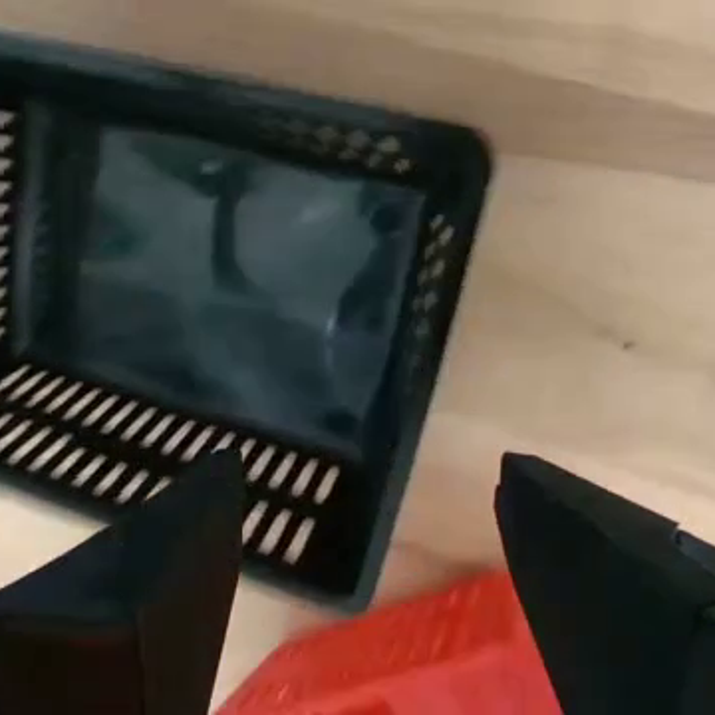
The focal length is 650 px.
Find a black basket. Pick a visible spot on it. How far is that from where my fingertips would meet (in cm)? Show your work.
Where the fingertips would meet: at (382, 474), depth: about 10.9 cm
Black basket: at (159, 245), depth: about 20.3 cm
Forward = object depth - fingertip depth = 20.3 - 10.9 = 9.4 cm
Right of the fingertips: about -6.1 cm
Down from the fingertips: about -5.6 cm
Straight-line distance = sqrt(forward^2 + right^2 + down^2) = sqrt(9.4^2 + (-6.1)^2 + (-5.6)^2) = 12.5 cm
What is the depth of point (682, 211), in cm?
16.5
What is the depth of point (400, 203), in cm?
17.9
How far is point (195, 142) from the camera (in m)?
0.190
